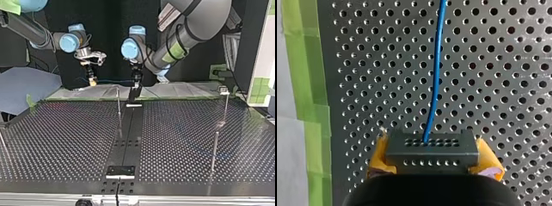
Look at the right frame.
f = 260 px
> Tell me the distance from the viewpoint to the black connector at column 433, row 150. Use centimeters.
around 11.4 cm
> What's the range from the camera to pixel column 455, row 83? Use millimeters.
around 321 mm
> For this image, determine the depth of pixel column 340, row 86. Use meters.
around 0.353 m
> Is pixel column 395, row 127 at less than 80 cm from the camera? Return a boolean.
true
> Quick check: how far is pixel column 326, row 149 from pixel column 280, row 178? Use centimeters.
around 10.8 cm
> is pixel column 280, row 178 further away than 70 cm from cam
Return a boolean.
false
